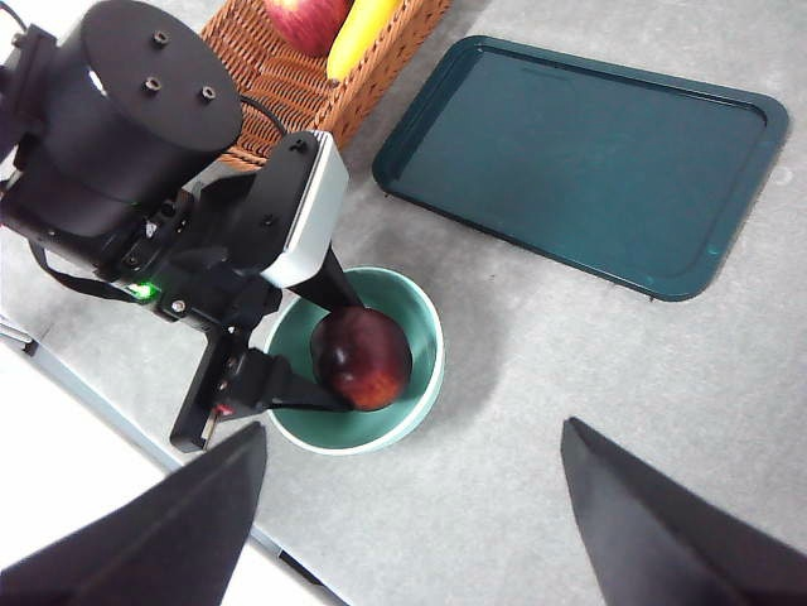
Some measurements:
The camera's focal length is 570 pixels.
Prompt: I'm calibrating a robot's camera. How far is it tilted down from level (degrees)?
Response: 60

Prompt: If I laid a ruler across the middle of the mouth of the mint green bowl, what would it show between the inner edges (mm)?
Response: 106

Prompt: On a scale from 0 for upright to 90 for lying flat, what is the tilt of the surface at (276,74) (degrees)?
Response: 87

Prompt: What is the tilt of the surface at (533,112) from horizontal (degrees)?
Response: 0

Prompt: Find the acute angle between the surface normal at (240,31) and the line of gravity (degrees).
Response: 68

